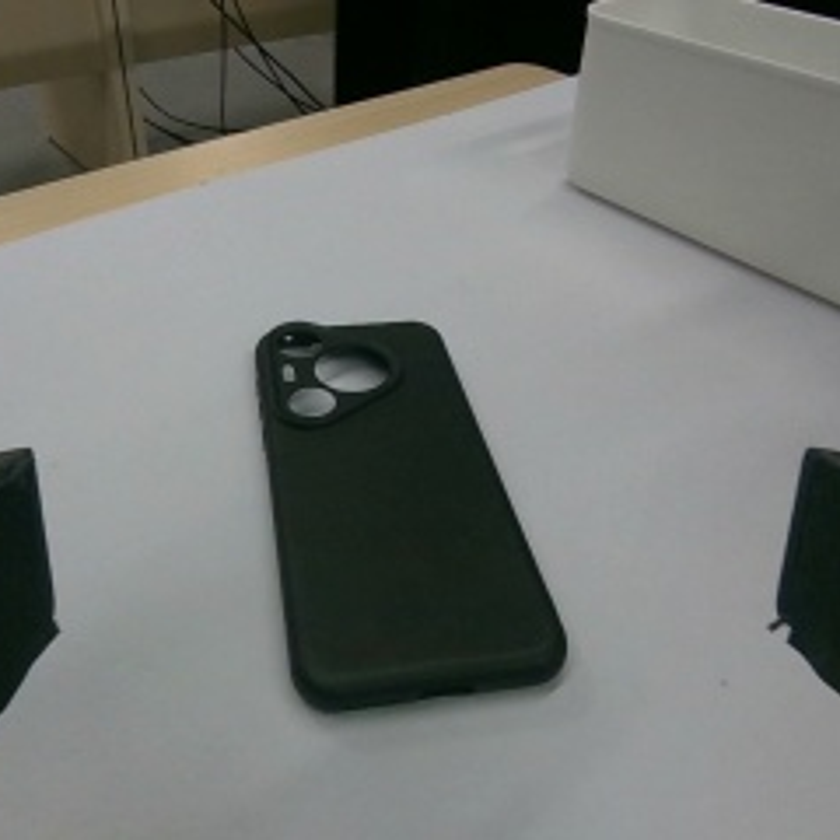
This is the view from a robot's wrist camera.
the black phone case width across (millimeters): 75
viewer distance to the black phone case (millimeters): 215
